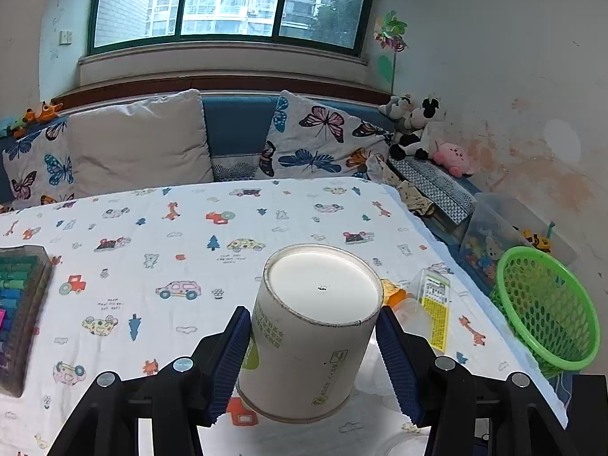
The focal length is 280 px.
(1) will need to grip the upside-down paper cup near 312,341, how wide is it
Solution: Approximately 5.1 centimeters.
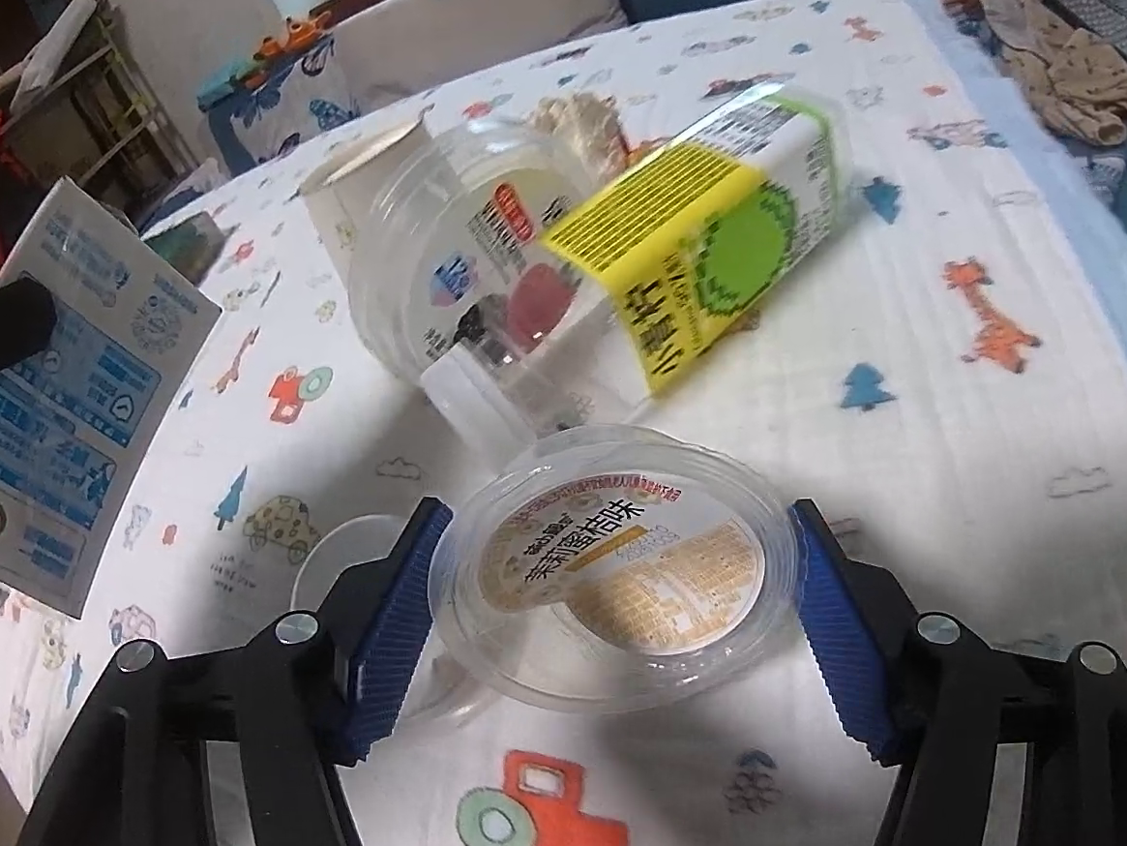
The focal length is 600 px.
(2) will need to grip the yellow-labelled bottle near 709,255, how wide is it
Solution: Approximately 6.0 centimeters.
